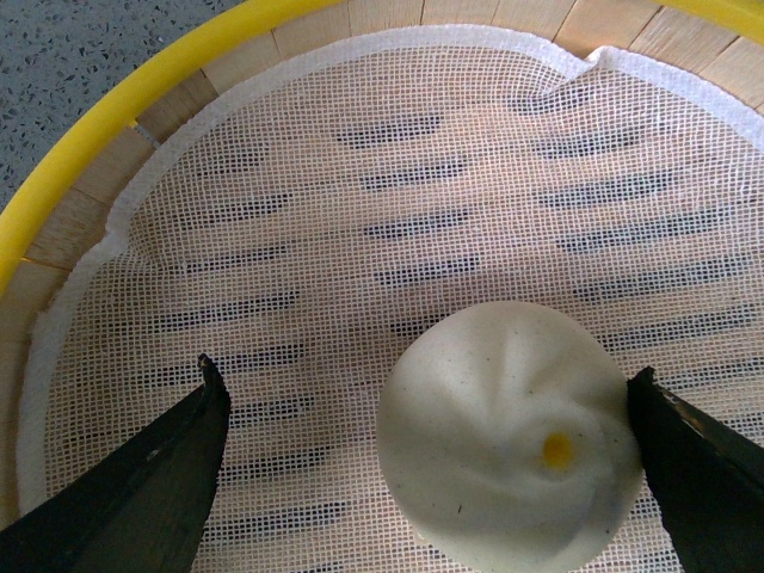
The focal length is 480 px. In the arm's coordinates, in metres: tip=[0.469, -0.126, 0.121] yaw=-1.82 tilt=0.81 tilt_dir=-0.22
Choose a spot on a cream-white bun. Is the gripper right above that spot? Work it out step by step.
Cream-white bun: at (507, 436)
Going straight down, the gripper lands at: (423, 393)
Offset right in the picture ≈ 0.013 m
Offset up in the picture ≈ -0.008 m
Picture right, in the arm's axes = (cos(yaw), sin(yaw)) = (cos(-1.82), sin(-1.82)) = (-0.247, -0.969)
Picture up, in the arm's axes = (-sin(yaw), cos(yaw)) = (0.969, -0.247)
Move = offset right · picture right + offset up · picture up = 0.013 · (-0.247, -0.969) + (-0.008) · (0.969, -0.247) = (-0.011, -0.011) m
New position = tip + move = (0.469, -0.126) + (-0.011, -0.011) = (0.458, -0.137) m
Distance to move = √((-0.011)² + (-0.011)²) = 0.016 m
Lined up (within 0.02 m)? 0.016 < 0.02, so yes
